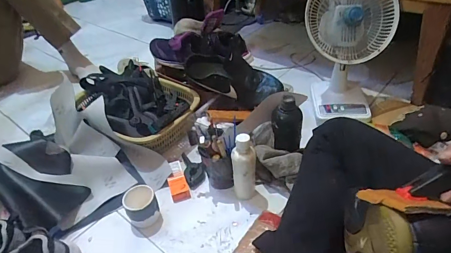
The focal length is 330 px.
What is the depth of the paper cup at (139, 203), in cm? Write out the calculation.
Edges: (132, 187), (150, 226)
True size ≈ 8.9 cm
Size in pixels = √((150 - 132)² + (226 - 187)²) = 43 px
Distance = focal length × true size / size in pixels = 330 × 8.9 / 43 = 68.3 cm
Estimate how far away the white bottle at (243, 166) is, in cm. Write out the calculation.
Edges: (243, 133), (243, 199)
True size ≈ 13.5 cm
Size in pixels = 199 - 133 = 66 px
Distance = focal length × true size / size in pixels = 330 × 13.5 / 66 = 67.5 cm
